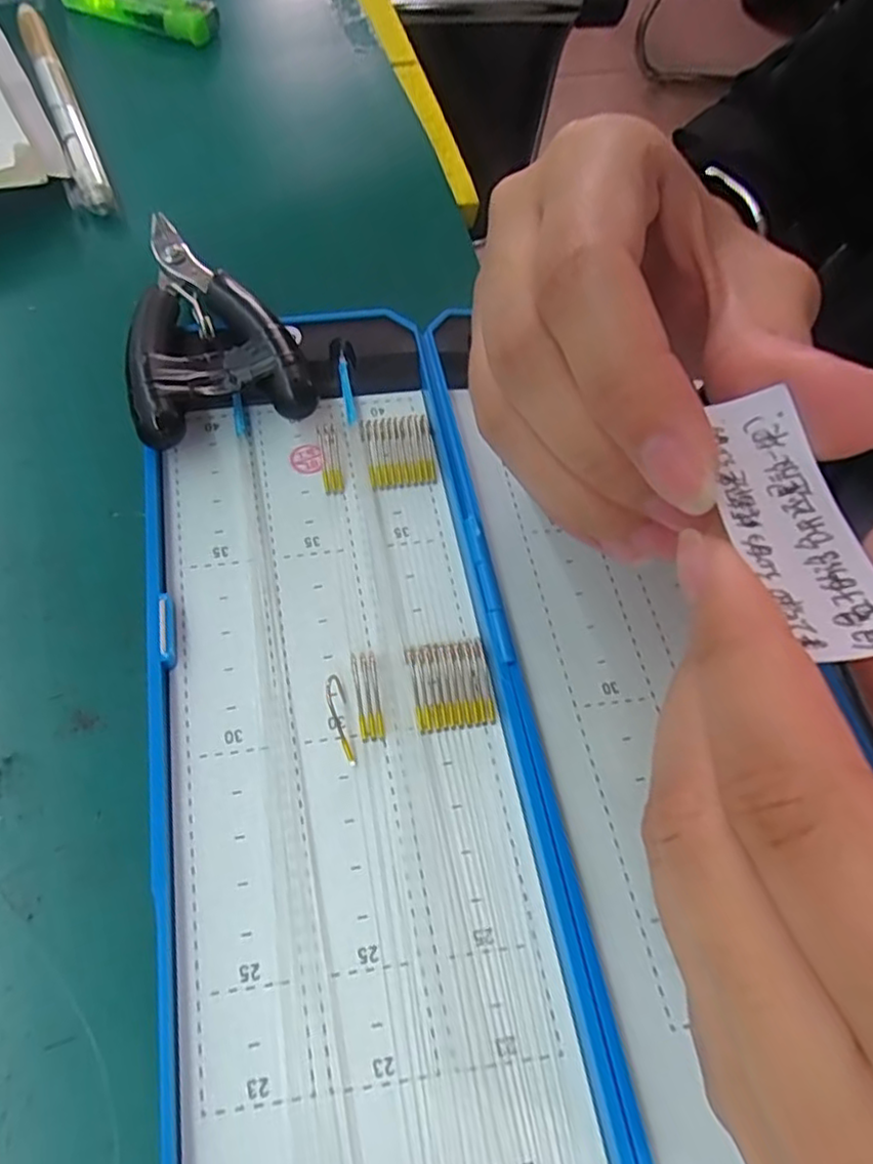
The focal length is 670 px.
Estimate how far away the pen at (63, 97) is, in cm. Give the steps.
Opposite edges: (28, 3), (100, 216)
Physical size across the line of sight ≈ 9.1 cm
Size in the image = √((100 − 28)² + (216 − 3)²) = 225 px
Depth = focal length × physical size / size in the image = 670 × 9.1 / 225 = 27.1 cm
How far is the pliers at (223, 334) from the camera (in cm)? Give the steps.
Opposite edges: (160, 212), (160, 452)
Physical size across the line of sight ≈ 7.5 cm
Size in the image = 452 − 212 = 240 px
Depth = focal length × physical size / size in the image = 670 × 7.5 / 240 = 20.9 cm
